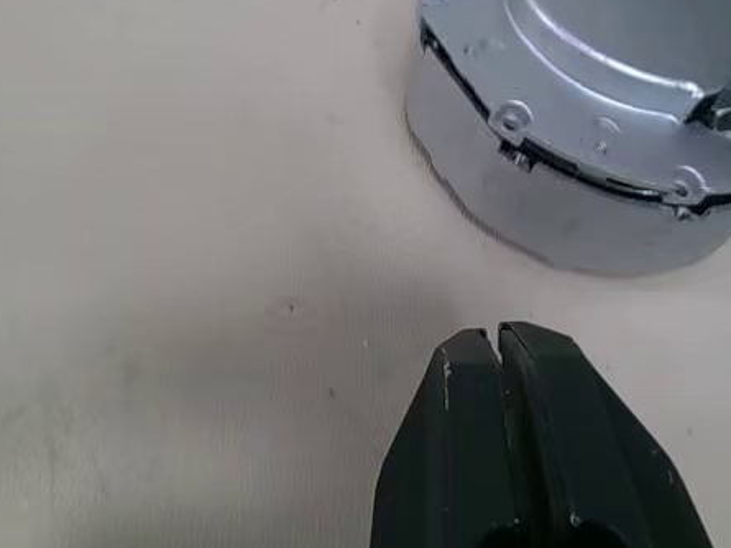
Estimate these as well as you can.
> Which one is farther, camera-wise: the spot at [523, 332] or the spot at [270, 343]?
The spot at [270, 343]
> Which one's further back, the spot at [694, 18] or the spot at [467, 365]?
The spot at [694, 18]
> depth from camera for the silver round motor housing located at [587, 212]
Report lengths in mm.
120 millimetres
